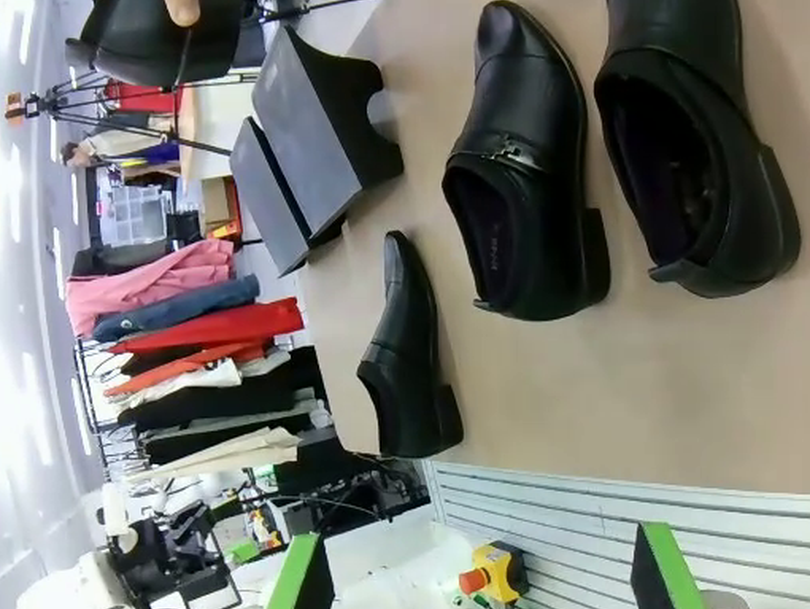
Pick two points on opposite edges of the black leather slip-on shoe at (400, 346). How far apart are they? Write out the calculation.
Actual size ≈ 8.5 cm
Edge pixels: (366, 354), (437, 338)
Size in pixels = √((437 - 366)² + (354 - 338)²) = 73 px
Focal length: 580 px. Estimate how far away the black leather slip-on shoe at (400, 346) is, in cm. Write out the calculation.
Depth = focal length · actual size / size in pixels = 580 · 8.5 / 73 = 67.5 cm
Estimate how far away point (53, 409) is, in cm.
479.2
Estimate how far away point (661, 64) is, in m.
0.24
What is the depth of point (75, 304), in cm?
173.0
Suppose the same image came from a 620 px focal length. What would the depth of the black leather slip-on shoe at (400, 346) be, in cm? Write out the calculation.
Depth = focal length · actual size / size in pixels = 620 · 8.5 / 73 = 72.2 cm
